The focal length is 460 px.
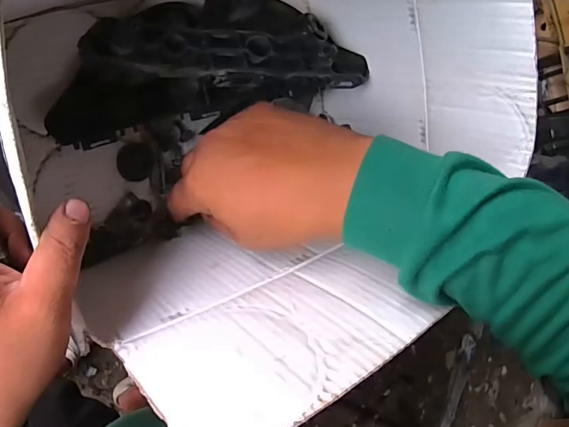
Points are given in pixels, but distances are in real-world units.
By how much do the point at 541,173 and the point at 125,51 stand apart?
85.76 inches

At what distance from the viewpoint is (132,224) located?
1.237 feet

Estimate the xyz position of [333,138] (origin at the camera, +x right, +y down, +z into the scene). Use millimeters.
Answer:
(30, -45, 273)

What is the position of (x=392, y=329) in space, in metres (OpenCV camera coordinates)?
(0.066, 0.068, 0.265)

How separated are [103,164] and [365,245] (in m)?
0.226

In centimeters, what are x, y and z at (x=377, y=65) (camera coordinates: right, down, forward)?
(9.2, -14.3, 42.6)

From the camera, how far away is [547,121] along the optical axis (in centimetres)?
218.6

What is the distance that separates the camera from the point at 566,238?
0.693ft

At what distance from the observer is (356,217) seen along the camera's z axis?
9.94 inches

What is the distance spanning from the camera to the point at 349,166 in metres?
0.264

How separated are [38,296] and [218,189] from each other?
0.425 feet

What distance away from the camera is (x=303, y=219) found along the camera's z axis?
27.1cm

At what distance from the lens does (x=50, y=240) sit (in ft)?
0.684

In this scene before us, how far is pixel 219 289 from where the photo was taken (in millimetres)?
310

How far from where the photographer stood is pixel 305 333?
26.5 cm
